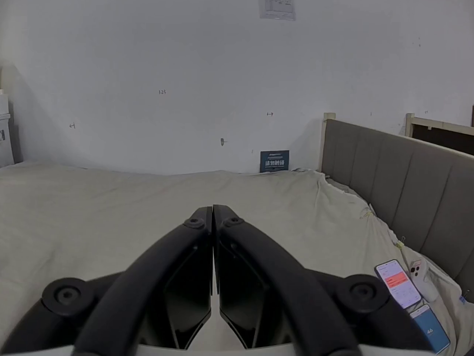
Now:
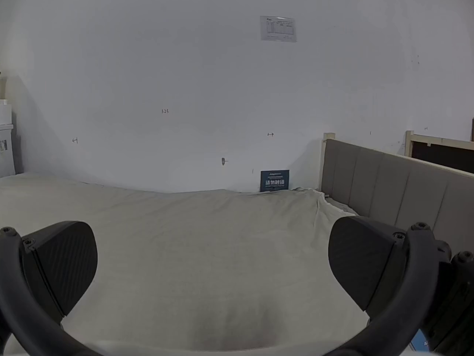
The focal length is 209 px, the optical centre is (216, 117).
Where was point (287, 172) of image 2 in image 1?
[286, 152]
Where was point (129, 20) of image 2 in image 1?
[124, 1]
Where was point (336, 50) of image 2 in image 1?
[336, 29]
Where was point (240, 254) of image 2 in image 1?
hidden
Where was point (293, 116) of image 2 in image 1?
[293, 95]
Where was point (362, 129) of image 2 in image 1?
[363, 110]
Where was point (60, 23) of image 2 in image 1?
[53, 8]
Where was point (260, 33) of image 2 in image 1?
[259, 11]
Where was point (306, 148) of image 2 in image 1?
[306, 128]
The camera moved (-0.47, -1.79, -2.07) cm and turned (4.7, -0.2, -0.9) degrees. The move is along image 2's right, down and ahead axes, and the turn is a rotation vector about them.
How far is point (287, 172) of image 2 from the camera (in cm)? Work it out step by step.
In image 1: (286, 152)
Lens distortion: small
With the camera's turn undone = (286, 152) rotated by (-4.7, 0.2, 0.9) degrees = (287, 171)
Disparity in y = 171 - 172 = -1 px, too small to triangulate
Depth by eye ~ 118.6 cm
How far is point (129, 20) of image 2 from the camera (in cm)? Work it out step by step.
In image 1: (124, 1)
Lens distortion: too large to triangulate
Depth by eye ~ 117.6 cm
